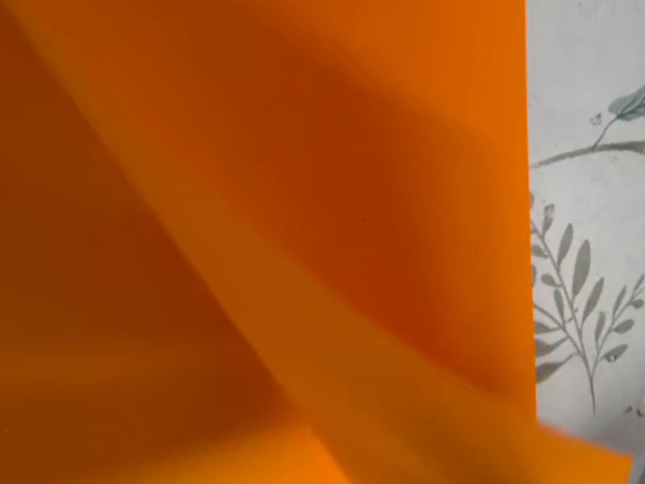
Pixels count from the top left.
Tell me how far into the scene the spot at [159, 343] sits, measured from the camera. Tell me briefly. Measured from the camera, the spot at [159, 343] is 106mm away.
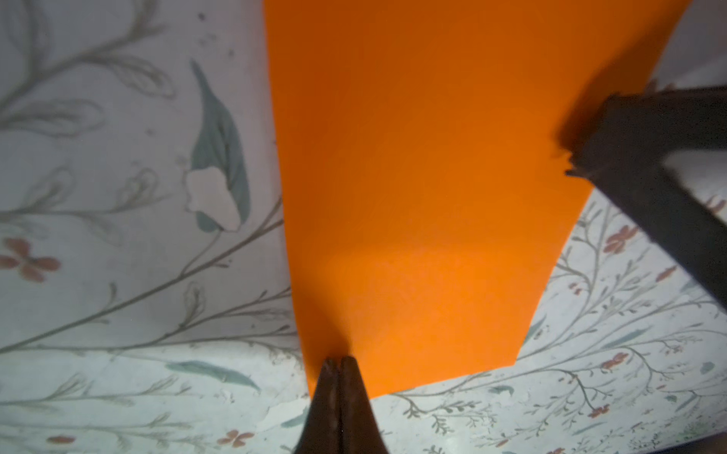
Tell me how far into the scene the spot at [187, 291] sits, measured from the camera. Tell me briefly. Measured from the camera, the spot at [187, 291] is 70mm away.
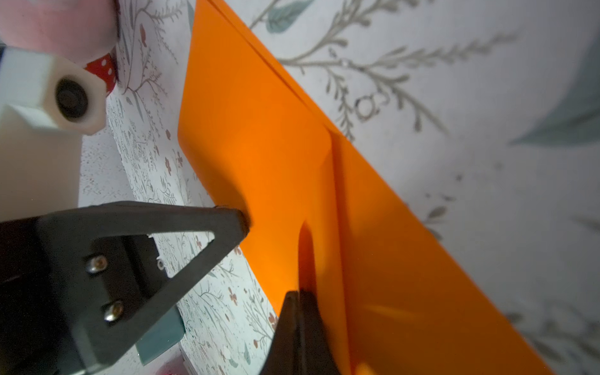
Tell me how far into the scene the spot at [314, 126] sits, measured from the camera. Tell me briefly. Measured from the camera, the spot at [314, 126] is 69mm away.
